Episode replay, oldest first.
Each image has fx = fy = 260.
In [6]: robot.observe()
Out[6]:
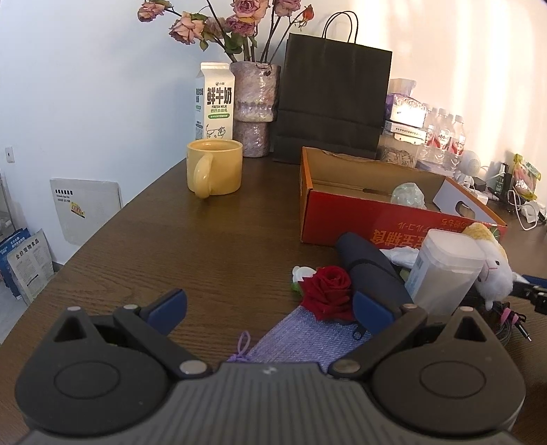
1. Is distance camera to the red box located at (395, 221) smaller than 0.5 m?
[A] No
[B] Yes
[B] Yes
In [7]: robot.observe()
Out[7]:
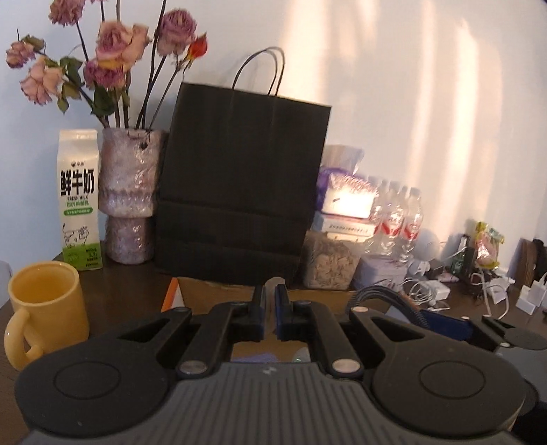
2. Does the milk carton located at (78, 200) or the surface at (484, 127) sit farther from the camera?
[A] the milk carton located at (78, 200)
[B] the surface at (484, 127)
[B] the surface at (484, 127)
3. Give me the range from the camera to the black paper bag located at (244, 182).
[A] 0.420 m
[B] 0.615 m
[A] 0.420 m
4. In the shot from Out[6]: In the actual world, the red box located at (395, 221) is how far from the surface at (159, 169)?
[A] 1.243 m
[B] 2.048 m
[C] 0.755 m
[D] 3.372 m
[C] 0.755 m
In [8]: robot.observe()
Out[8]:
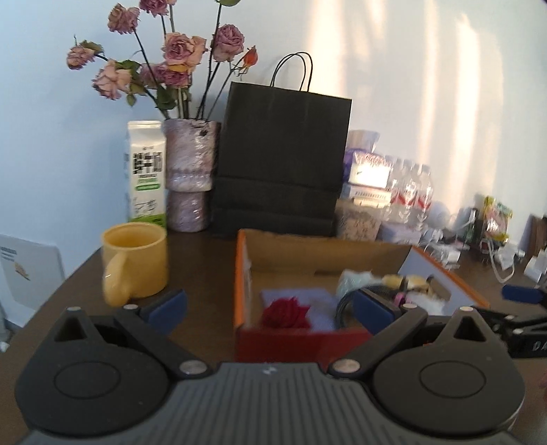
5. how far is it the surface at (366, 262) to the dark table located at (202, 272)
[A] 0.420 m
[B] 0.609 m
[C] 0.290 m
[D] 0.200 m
[C] 0.290 m
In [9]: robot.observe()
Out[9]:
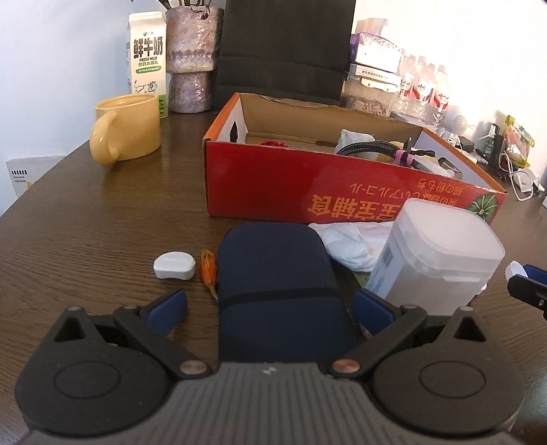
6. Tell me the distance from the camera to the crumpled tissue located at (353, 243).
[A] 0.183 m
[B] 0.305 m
[A] 0.183 m
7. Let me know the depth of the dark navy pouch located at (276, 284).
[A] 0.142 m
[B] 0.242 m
[A] 0.142 m
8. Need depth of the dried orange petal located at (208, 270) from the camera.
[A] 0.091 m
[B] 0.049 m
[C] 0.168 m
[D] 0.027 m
[C] 0.168 m
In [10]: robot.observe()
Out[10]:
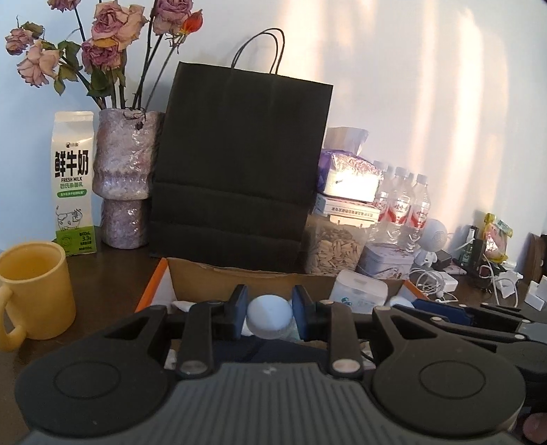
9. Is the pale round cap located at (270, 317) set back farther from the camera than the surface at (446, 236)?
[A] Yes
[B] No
[B] No
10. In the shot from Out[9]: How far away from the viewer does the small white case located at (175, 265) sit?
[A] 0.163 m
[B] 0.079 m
[A] 0.163 m
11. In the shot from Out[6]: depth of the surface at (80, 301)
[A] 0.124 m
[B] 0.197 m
[B] 0.197 m
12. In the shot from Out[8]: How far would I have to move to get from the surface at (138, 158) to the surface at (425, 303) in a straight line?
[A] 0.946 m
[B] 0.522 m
[B] 0.522 m
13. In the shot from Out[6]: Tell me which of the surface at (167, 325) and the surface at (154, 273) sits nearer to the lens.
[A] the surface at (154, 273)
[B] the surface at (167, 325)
[B] the surface at (167, 325)
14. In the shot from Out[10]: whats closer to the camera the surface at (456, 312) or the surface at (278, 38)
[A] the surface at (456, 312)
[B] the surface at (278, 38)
[A] the surface at (456, 312)
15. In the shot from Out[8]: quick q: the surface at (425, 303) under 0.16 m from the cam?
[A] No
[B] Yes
[A] No
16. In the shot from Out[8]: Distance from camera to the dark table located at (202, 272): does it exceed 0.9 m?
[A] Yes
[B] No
[B] No
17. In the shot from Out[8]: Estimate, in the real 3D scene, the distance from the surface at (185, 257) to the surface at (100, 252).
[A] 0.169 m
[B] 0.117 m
[A] 0.169 m
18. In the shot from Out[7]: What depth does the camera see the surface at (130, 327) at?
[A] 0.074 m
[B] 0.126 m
[A] 0.074 m
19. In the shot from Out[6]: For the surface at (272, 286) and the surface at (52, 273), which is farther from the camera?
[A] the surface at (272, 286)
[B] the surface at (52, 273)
[B] the surface at (52, 273)
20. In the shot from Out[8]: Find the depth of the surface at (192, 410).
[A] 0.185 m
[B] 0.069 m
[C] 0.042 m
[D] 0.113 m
[C] 0.042 m
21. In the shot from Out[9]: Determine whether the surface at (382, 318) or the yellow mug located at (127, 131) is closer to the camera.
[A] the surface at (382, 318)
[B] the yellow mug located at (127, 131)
[A] the surface at (382, 318)
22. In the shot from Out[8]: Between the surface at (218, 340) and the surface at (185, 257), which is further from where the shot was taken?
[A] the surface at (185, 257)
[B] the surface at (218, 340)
[A] the surface at (185, 257)
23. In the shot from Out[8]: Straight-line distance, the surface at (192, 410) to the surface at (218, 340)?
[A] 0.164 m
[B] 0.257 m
[B] 0.257 m
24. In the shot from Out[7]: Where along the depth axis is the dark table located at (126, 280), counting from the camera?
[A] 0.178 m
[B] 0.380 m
[B] 0.380 m
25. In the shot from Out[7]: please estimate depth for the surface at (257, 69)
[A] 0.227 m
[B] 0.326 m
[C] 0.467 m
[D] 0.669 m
[C] 0.467 m
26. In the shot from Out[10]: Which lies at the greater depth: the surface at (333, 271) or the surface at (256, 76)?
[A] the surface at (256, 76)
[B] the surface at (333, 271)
[B] the surface at (333, 271)
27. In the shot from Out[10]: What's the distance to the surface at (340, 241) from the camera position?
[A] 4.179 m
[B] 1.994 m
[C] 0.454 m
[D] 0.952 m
[C] 0.454 m
